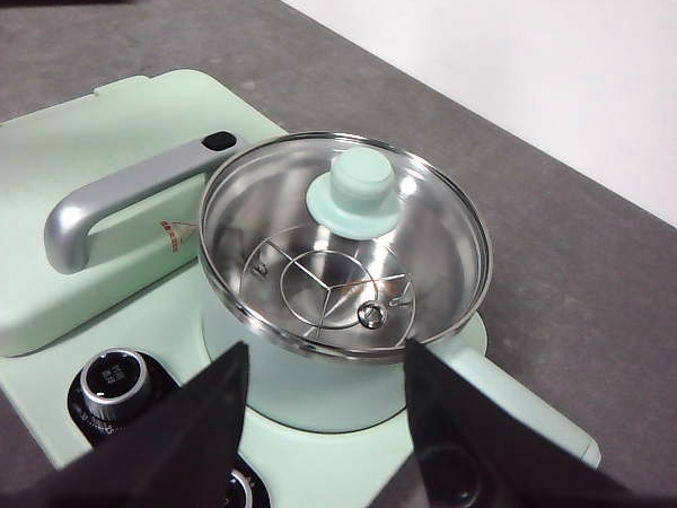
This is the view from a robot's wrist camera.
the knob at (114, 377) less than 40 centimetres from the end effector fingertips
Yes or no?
Yes.
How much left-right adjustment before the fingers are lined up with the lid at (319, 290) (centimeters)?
0.4 to the left
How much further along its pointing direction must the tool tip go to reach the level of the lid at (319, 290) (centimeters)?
18.2
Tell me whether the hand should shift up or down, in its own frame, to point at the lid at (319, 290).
down
